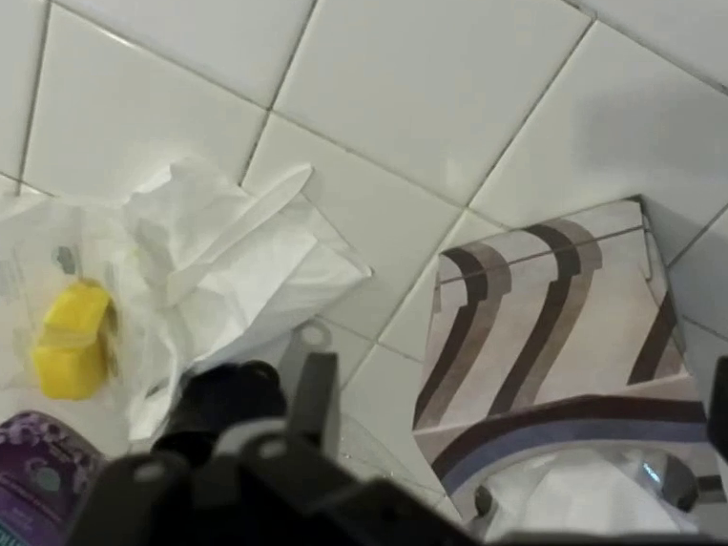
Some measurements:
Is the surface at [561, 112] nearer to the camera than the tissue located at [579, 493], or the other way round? the tissue located at [579, 493]
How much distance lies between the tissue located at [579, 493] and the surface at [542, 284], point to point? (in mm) approx. 94 mm
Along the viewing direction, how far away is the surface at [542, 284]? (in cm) approx. 31.6 cm
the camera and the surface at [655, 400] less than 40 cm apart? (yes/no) yes
